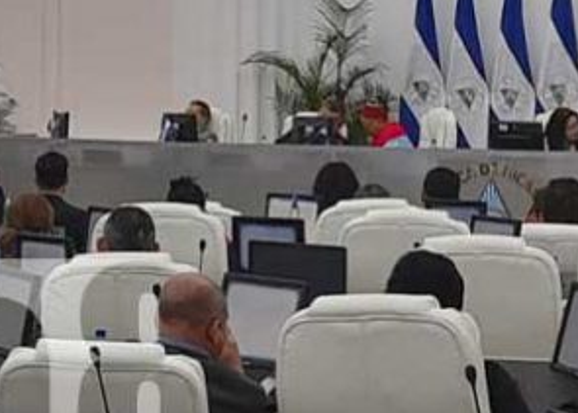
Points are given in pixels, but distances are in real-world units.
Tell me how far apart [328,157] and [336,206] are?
3239 millimetres

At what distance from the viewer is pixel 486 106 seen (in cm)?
1677

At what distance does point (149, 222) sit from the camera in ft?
26.3

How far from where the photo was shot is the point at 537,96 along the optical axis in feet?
54.4

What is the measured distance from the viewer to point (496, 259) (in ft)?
24.3

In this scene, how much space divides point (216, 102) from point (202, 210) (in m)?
7.16

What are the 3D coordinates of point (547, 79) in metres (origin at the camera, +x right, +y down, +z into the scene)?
(2.01, -1.00, 16.50)

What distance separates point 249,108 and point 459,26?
5.94ft

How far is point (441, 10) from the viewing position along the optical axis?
17.0 meters

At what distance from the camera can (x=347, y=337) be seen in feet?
16.5

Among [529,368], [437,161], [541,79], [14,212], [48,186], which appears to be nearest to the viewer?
[529,368]

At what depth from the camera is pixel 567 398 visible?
21.2ft

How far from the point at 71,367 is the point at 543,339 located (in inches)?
123

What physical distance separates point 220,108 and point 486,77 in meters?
2.15

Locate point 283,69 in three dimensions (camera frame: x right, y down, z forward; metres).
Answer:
(-0.05, -1.10, 16.73)

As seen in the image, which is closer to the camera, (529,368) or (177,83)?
(529,368)

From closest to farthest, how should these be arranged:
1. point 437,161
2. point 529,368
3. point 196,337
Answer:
point 196,337
point 529,368
point 437,161

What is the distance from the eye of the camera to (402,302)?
4.98 metres

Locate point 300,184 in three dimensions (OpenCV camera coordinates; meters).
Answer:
(0.07, -0.14, 13.31)

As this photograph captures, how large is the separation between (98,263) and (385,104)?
9.99 m

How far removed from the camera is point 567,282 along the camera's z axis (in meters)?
8.82

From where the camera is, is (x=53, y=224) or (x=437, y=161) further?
(x=437, y=161)

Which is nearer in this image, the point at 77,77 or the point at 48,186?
the point at 48,186
